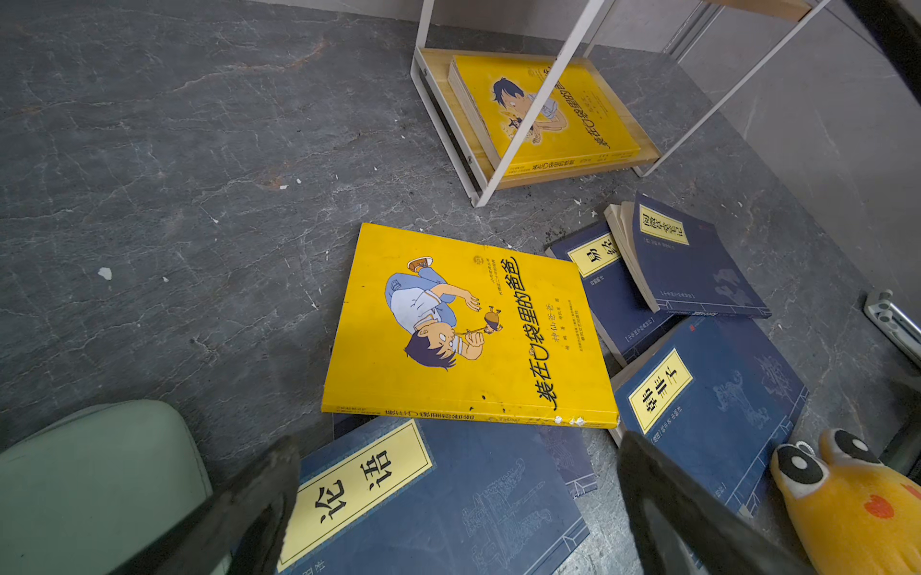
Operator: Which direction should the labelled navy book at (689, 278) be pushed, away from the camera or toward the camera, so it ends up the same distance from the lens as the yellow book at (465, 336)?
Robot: toward the camera
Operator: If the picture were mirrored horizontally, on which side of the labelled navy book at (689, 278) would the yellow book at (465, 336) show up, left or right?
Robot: right
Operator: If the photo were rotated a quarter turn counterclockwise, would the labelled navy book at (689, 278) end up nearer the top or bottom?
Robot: top
